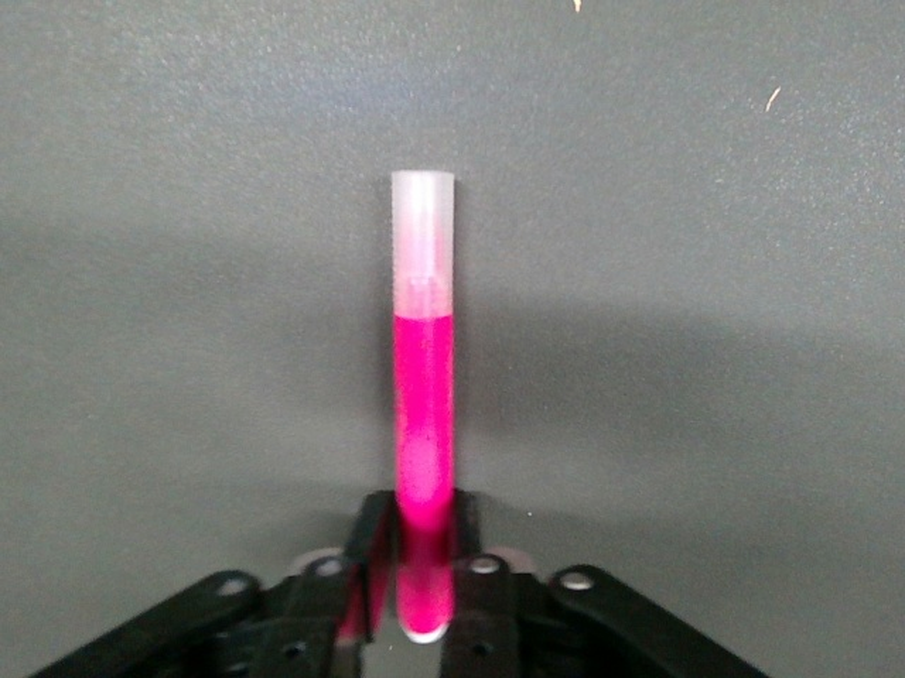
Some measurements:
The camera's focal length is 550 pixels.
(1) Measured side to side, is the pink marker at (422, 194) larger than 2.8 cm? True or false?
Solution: False.
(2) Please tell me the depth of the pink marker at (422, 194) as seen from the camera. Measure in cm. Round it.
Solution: The pink marker at (422, 194) sits about 13 cm away.
